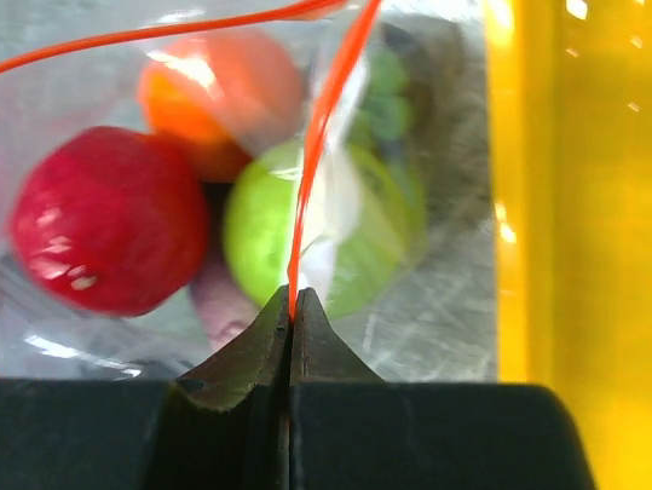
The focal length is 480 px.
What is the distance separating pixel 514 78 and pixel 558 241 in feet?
0.331

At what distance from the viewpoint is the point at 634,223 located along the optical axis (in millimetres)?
226

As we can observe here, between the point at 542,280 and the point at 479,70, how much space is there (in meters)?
0.109

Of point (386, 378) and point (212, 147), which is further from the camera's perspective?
point (386, 378)

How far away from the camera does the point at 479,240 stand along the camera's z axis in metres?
0.270

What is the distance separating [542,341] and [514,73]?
132mm

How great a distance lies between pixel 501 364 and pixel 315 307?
13.3 centimetres

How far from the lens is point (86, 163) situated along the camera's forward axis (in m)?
0.168

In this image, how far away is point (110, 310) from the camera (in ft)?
0.589

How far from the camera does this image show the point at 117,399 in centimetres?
3.3

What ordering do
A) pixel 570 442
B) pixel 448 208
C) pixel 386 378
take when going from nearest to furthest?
1. pixel 570 442
2. pixel 448 208
3. pixel 386 378

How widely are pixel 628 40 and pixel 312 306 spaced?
18.9 centimetres

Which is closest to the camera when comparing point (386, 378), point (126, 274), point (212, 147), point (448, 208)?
point (126, 274)

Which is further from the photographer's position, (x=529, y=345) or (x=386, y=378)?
(x=386, y=378)

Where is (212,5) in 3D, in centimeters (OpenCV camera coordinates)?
(-7.7, -16.1, 31.4)

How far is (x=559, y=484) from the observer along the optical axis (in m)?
0.030

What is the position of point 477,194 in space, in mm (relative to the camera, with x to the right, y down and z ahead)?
(83, -28, 263)

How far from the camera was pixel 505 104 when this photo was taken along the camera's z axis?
0.603ft

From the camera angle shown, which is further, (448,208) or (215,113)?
(448,208)

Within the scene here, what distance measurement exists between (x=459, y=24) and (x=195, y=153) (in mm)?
149

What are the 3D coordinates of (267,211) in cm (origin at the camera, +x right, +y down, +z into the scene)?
(-2.2, -1.3, 18.3)

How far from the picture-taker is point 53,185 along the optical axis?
0.537 feet

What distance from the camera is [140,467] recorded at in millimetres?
31
